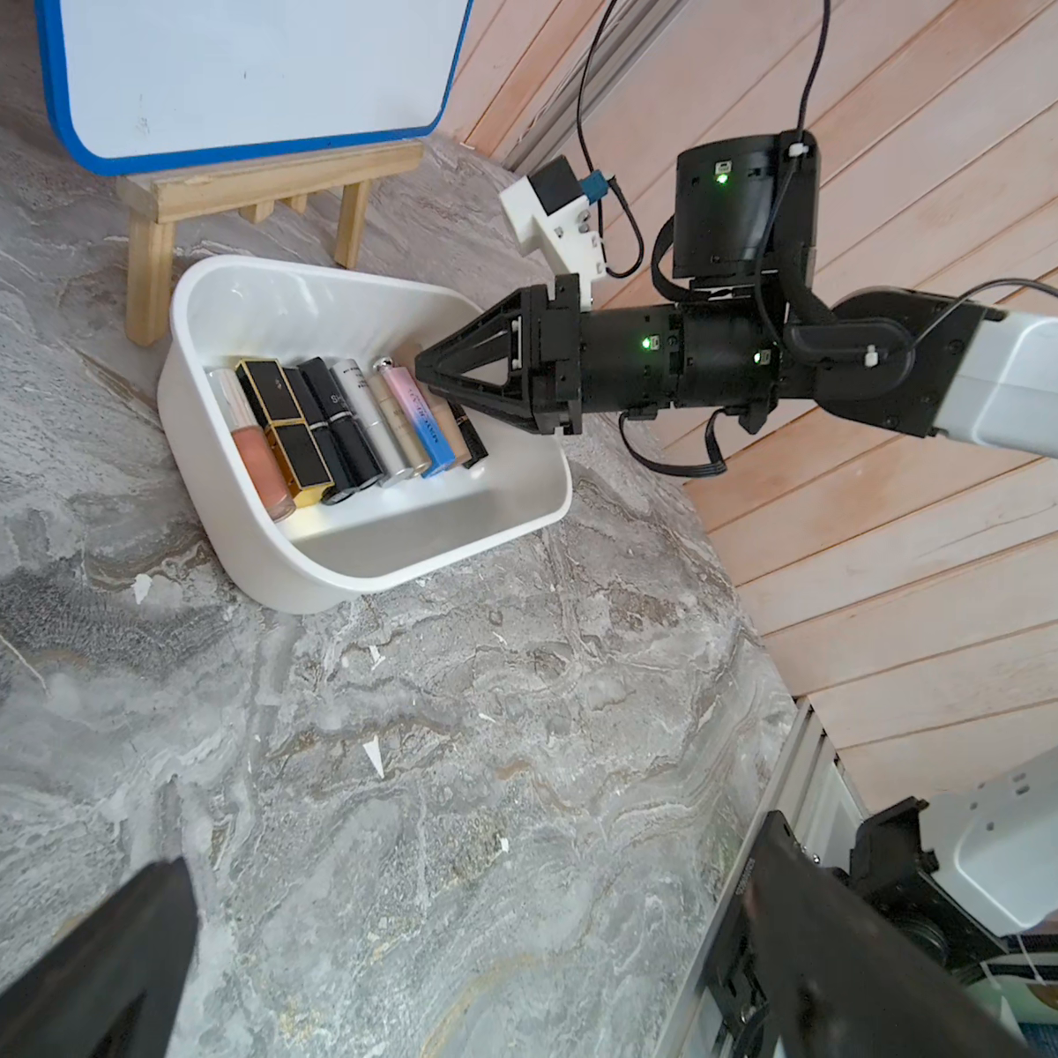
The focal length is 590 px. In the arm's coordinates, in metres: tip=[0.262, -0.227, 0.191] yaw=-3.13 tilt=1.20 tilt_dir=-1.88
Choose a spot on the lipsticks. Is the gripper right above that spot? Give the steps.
Lipsticks: at (345, 421)
Where the gripper would land: (148, 936)
Gap right in the picture ≈ 0.027 m
Gap up in the picture ≈ 0.229 m
Picture right, in the arm's axes = (cos(yaw), sin(yaw)) = (cos(-3.13), sin(-3.13)) = (-1.000, -0.012)
Picture up, in the arm's axes = (-sin(yaw), cos(yaw)) = (0.012, -1.000)
Move = gap right · picture right + gap up · picture up = 0.027 · (-1.000, -0.012) + 0.229 · (0.012, -1.000) = (-0.024, -0.229) m
Target = tip + move = (0.262, -0.227) + (-0.024, -0.229) = (0.238, -0.456) m
Distance to move = √((-0.024)² + (-0.229)²) = 0.230 m
Lined up (within 0.02 m)? 0.230 ≥ 0.02, so no
